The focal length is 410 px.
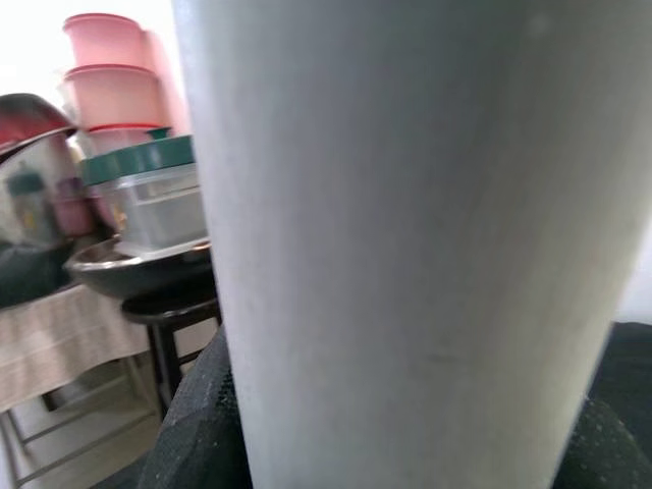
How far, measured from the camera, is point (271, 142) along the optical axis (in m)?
0.048

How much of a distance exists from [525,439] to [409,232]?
0.038m

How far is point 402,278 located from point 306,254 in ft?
0.040

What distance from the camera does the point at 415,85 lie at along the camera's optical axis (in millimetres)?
42

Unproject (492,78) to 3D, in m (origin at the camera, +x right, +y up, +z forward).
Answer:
(0.017, 0.016, 0.041)

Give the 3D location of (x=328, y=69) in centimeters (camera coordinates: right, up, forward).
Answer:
(0.0, 1.8, 4.3)

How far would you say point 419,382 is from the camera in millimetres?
55

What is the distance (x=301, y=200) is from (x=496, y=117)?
2.3 centimetres

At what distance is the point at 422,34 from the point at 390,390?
0.142 feet

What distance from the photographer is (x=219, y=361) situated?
0.070m

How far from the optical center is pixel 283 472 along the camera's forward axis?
6.3 cm

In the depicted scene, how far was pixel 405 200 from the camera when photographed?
0.046 meters

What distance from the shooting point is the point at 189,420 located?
0.204ft

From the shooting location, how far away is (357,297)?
0.169 feet
